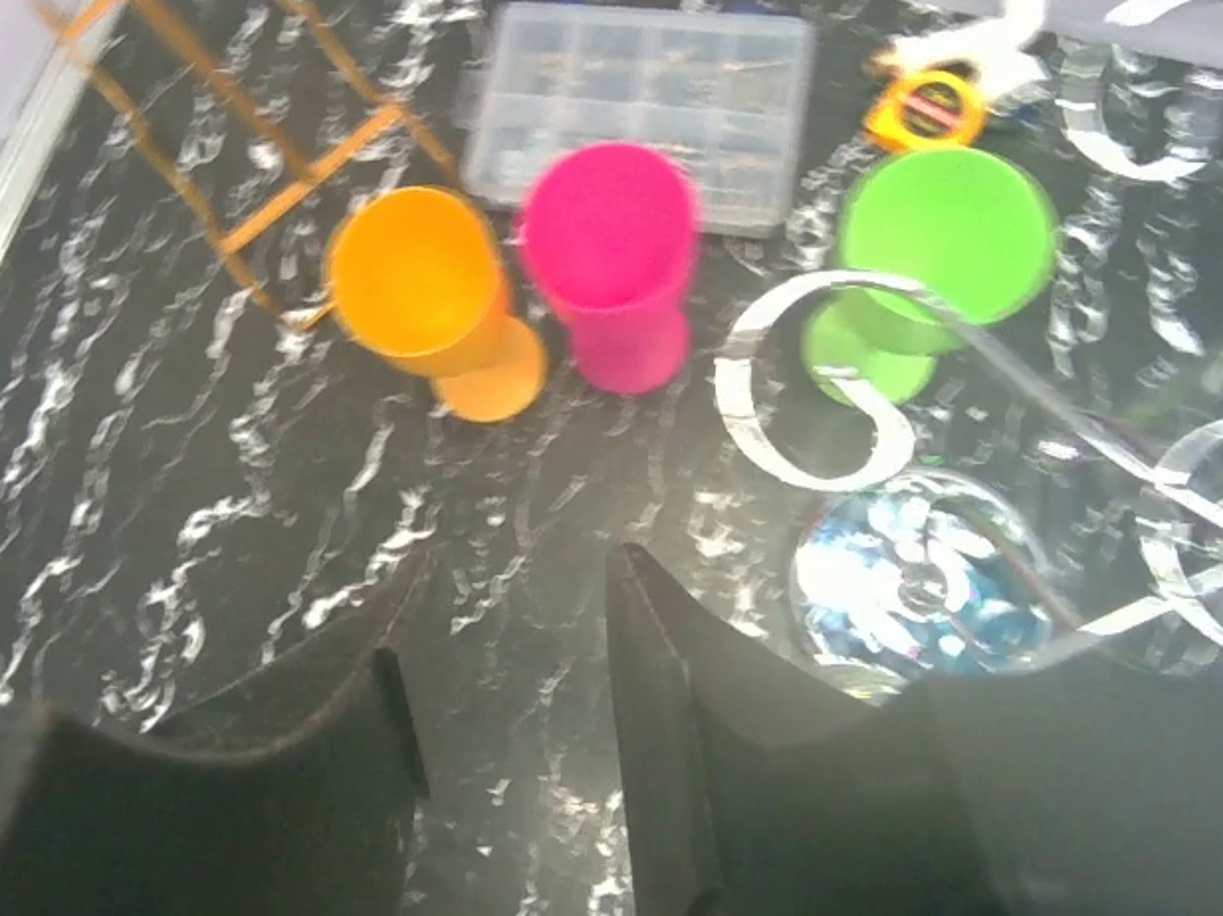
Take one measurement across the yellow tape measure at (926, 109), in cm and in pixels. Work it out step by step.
True span ≈ 6.8 cm
Edge pixels: (867, 115), (984, 104)
Span in the image = √((984 - 867)² + (115 - 104)²) = 118 px
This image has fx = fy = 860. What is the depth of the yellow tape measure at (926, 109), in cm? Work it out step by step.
Depth = focal length × true span / span in the image = 860 × 6.8 / 118 = 49.6 cm
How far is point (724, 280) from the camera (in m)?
0.55
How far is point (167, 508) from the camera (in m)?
0.59
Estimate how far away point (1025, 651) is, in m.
0.46
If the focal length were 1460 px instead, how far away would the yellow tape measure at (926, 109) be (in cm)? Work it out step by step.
Depth = focal length × true span / span in the image = 1460 × 6.8 / 118 = 84.1 cm
